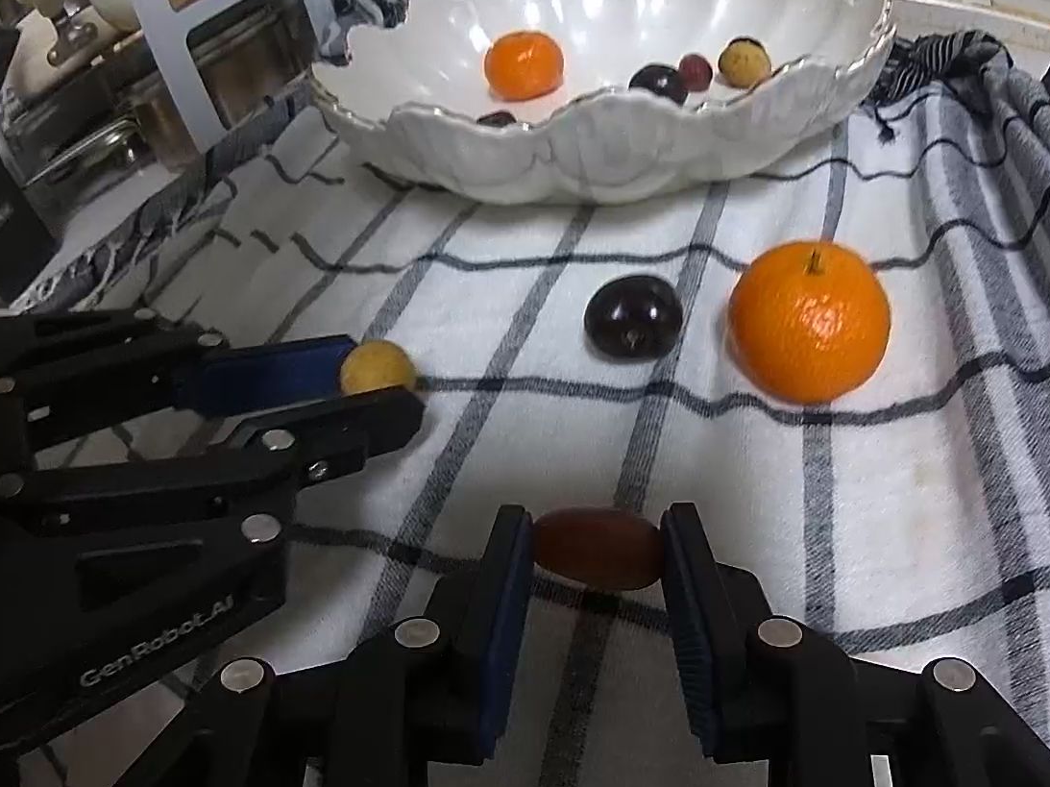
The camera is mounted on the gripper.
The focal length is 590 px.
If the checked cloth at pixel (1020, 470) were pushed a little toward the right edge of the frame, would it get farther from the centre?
yes
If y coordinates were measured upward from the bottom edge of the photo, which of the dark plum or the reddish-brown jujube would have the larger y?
the dark plum
